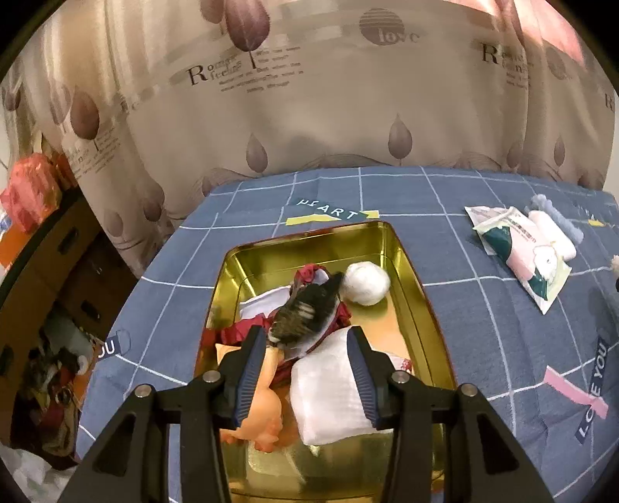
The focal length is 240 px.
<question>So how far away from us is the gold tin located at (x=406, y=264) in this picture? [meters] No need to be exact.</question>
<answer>That's 0.19 m.</answer>
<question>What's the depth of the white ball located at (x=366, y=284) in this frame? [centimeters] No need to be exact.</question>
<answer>Its depth is about 20 cm.</answer>
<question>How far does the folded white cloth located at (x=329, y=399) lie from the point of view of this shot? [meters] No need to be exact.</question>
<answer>Estimated at 0.13 m.</answer>
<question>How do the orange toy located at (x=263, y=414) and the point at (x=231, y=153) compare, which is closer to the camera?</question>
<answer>The orange toy located at (x=263, y=414) is closest.</answer>
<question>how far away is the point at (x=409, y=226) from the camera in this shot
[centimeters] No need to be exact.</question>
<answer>29 cm, roughly.</answer>
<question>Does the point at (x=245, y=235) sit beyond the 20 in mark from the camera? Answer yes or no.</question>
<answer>No.</answer>
